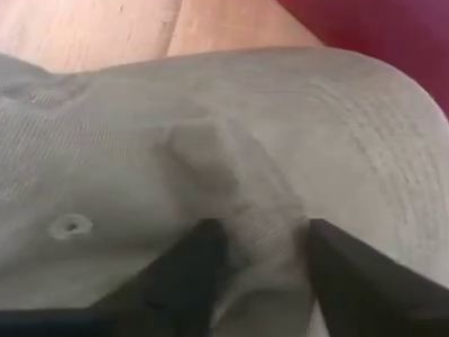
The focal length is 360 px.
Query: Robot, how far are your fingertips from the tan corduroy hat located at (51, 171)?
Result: 63mm.
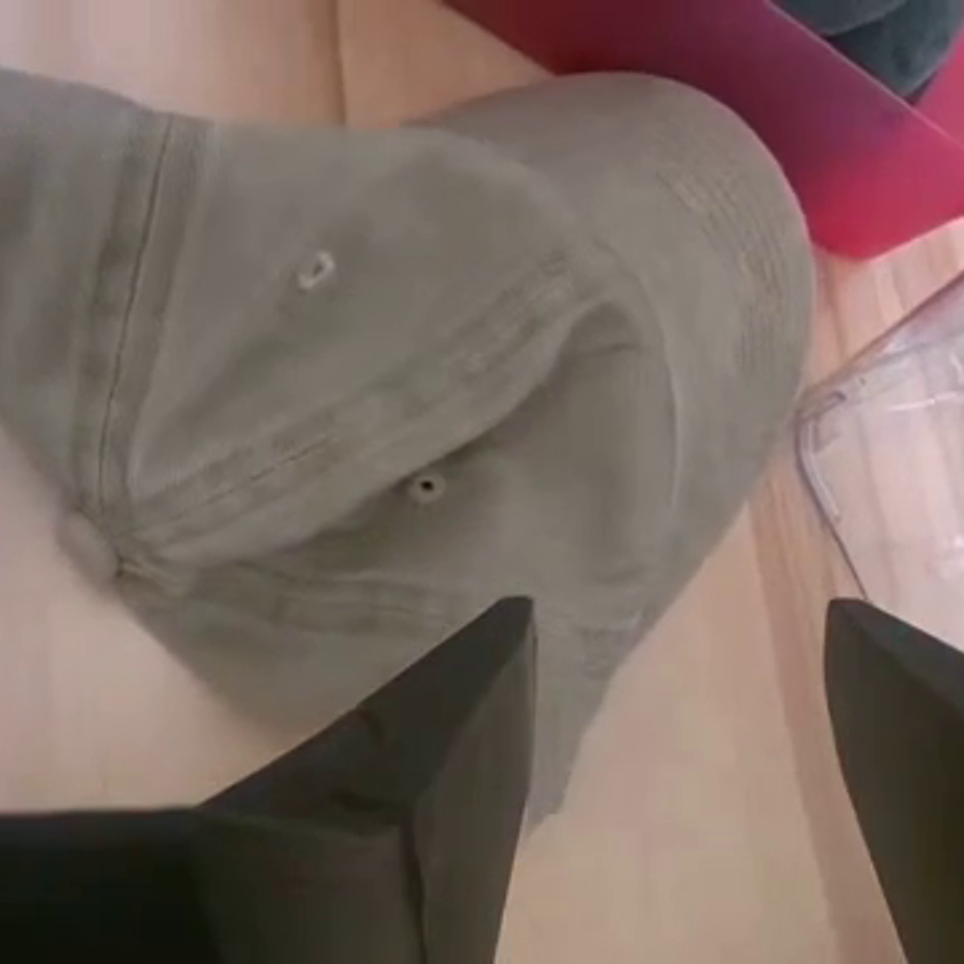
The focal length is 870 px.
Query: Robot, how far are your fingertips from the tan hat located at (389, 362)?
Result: 80mm.
